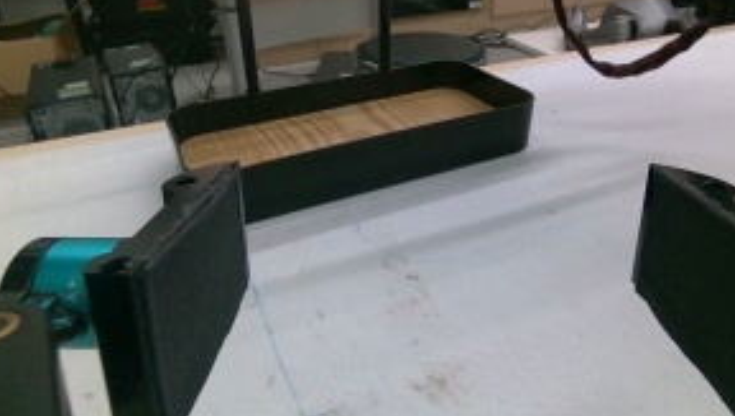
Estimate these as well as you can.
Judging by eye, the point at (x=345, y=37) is 84.8 in from the camera.
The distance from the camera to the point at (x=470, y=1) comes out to 97.7 in.
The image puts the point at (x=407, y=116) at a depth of 14.1 in.
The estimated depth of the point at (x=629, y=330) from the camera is 8.0 in.
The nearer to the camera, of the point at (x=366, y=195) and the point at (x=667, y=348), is the point at (x=667, y=348).
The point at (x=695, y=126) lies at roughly 13.7 in from the camera.
